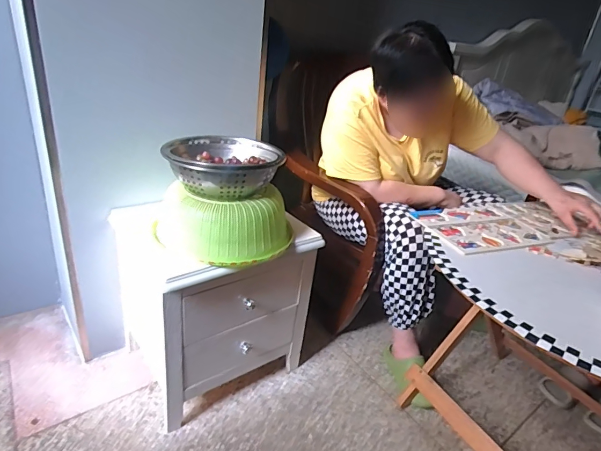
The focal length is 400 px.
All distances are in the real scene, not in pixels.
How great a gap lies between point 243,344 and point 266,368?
8.78 inches

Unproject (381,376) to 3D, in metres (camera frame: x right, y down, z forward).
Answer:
(0.262, 0.491, 1.301)

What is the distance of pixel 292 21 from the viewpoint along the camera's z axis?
1.341 meters

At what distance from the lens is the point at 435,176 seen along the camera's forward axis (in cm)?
133.0

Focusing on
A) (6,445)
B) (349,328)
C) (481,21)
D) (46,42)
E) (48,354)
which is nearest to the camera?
(46,42)

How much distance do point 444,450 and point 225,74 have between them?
49.91 inches

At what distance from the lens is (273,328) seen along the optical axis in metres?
1.112

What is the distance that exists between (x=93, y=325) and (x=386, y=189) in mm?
994

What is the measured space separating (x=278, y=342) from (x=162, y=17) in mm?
940

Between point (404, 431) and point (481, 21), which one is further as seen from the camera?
point (481, 21)

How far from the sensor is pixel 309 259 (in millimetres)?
1100

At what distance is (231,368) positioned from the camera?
1.078m

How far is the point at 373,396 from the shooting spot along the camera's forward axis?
1229 mm

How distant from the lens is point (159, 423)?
3.481ft

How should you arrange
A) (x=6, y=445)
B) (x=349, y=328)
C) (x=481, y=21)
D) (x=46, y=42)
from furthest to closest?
(x=481, y=21) → (x=349, y=328) → (x=6, y=445) → (x=46, y=42)

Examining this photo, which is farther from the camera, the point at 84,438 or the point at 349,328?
the point at 349,328

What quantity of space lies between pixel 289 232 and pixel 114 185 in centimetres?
52.7

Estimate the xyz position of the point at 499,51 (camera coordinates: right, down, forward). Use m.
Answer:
(1.147, -1.000, 2.319)

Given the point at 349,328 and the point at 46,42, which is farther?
the point at 349,328

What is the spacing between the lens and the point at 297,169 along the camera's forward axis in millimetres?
1352

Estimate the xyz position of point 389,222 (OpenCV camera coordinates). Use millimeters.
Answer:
(262, -8, 1183)

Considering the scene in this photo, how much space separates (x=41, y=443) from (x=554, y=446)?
4.512 feet

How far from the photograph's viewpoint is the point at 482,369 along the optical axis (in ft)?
4.570
